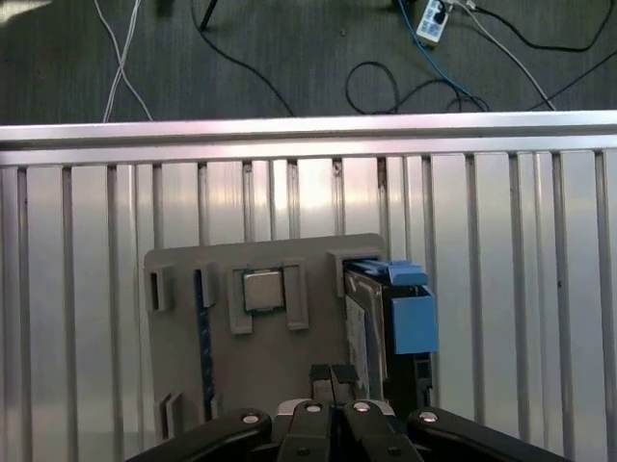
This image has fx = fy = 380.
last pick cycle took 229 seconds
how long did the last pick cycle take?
The last pick cycle took 229 seconds.

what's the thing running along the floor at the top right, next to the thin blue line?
Those are cables lying on the floor.

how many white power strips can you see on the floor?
Just one.

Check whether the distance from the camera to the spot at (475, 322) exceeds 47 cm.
No.

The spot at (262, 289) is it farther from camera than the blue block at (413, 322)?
Yes.

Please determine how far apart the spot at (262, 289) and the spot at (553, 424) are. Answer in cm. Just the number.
28.8

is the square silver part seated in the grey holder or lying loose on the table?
It's seated in the middle slot of the grey holder.

